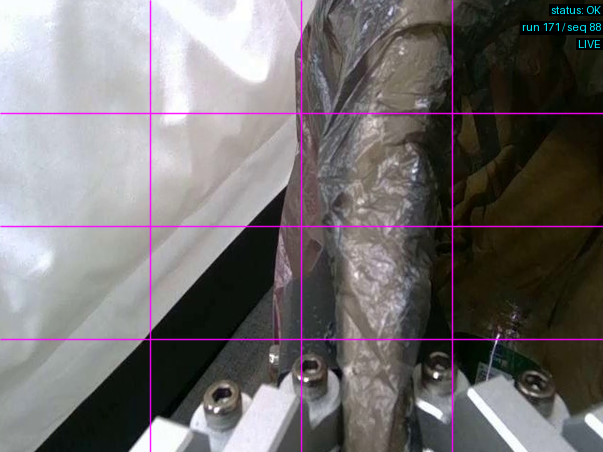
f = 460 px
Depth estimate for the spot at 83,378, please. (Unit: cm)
22.7
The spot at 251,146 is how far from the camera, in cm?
27.5
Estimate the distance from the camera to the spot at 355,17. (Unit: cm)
13.5
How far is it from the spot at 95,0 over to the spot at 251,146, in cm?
10.0
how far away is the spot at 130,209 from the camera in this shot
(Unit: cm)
22.7
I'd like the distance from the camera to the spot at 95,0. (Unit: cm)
21.0
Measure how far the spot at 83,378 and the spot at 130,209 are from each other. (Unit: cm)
6.6
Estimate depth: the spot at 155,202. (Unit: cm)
23.6
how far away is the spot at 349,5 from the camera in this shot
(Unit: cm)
14.1
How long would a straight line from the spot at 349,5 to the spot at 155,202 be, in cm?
13.6
